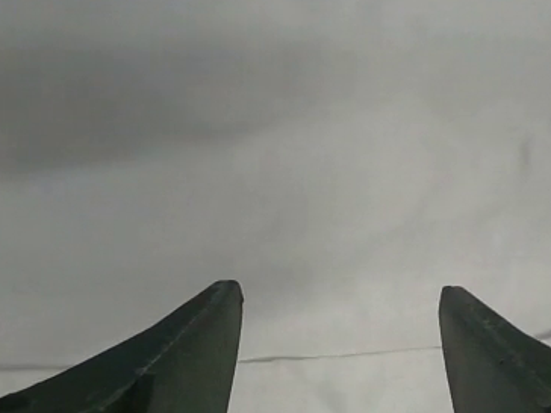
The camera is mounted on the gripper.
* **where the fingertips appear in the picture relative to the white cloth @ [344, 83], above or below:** Below.
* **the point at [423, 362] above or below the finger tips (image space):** Below.
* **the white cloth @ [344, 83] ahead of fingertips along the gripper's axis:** 0.076 meters.
